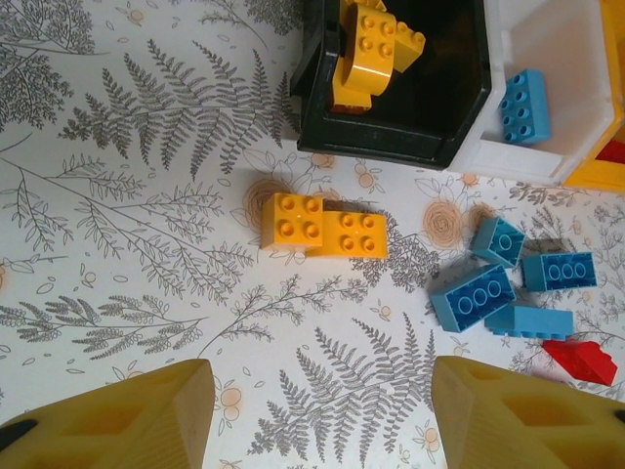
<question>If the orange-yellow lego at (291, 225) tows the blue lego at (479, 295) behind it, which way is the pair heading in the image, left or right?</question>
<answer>left</answer>
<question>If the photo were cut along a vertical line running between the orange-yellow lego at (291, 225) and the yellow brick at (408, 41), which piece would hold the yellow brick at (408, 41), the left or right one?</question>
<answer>right</answer>
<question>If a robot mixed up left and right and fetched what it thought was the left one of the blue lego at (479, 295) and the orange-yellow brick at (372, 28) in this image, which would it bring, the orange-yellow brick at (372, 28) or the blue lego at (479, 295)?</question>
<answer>the blue lego</answer>
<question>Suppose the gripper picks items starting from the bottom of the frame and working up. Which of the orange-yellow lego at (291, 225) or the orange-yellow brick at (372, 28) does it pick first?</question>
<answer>the orange-yellow lego</answer>
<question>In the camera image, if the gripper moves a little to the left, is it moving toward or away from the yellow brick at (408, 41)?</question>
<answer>away from</answer>
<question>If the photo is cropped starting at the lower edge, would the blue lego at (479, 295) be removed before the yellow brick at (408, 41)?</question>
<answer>yes</answer>
